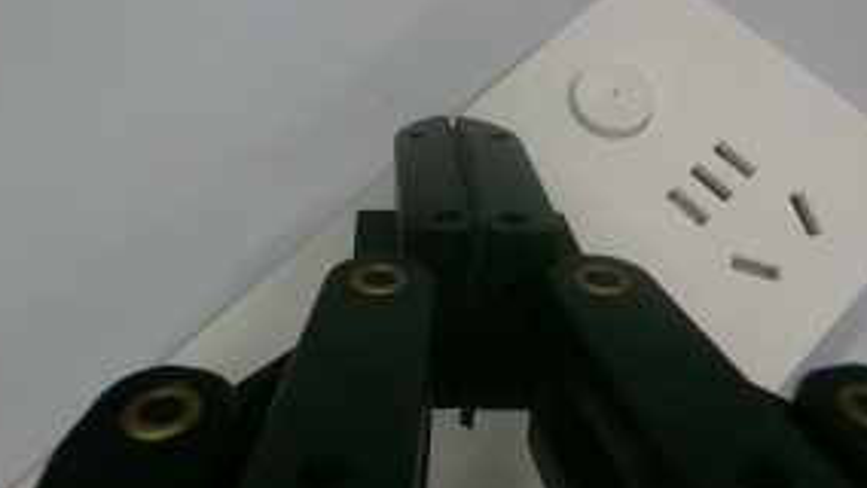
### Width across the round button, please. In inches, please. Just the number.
0.6

